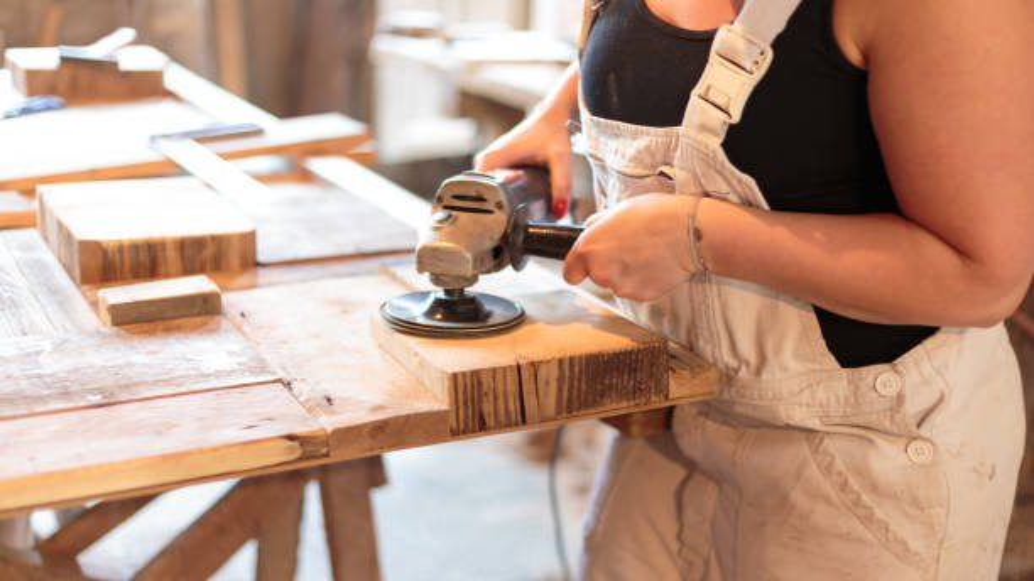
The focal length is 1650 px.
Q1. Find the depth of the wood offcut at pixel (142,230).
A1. approximately 1.64 meters

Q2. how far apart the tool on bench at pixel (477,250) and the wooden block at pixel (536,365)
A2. approximately 0.11 meters

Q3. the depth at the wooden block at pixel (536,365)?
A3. approximately 1.36 meters

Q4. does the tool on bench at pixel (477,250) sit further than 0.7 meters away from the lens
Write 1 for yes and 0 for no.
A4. 1

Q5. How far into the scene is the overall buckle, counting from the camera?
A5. approximately 1.32 meters

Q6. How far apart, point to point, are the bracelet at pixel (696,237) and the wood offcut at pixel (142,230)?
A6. approximately 0.59 meters

